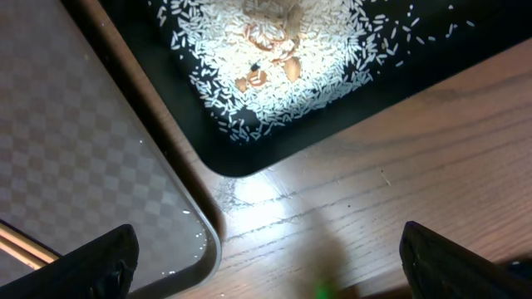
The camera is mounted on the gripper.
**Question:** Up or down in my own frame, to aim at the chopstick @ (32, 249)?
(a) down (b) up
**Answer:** a

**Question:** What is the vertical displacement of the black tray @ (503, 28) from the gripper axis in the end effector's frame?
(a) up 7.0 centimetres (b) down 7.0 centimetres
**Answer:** a

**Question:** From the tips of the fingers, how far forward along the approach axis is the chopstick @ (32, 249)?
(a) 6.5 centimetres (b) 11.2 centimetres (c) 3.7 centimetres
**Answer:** b

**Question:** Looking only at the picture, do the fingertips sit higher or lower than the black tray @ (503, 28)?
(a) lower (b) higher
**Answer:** a

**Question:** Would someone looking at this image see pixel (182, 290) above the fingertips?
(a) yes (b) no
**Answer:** b

